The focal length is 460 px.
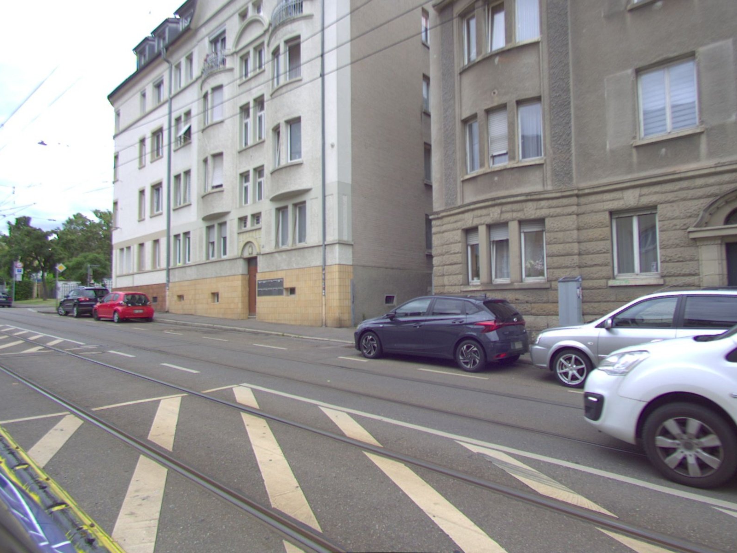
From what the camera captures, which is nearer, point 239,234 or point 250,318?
point 250,318

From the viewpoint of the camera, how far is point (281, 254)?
19.2m

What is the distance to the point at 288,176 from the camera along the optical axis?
730 inches

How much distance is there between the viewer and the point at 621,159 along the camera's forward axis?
10.8 m

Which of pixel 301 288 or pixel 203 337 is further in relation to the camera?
pixel 301 288

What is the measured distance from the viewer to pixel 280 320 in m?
18.9

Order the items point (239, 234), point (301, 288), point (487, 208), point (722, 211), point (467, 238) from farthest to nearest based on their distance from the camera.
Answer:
1. point (239, 234)
2. point (301, 288)
3. point (467, 238)
4. point (487, 208)
5. point (722, 211)

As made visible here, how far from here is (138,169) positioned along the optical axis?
99.0ft

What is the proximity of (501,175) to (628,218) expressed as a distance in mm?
3334

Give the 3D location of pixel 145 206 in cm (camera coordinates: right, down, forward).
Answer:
(-1386, -426, 2926)

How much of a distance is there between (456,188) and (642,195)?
5.06 meters

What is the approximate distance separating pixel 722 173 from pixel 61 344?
51.3ft

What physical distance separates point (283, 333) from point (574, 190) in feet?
32.3

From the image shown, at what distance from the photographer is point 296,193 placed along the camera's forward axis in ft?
61.2

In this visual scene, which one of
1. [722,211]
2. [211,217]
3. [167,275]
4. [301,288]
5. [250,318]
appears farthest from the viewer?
[167,275]

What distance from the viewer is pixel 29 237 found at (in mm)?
49245

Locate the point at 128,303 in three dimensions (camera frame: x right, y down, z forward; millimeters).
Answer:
(-11195, 1249, 22039)

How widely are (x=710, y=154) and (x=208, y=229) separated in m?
21.1

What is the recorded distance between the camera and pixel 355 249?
694 inches

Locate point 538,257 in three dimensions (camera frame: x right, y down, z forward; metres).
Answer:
(4.64, -0.50, 12.34)

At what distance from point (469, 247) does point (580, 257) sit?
128 inches

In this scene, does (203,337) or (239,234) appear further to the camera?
(239,234)

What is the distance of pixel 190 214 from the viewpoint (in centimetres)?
2512
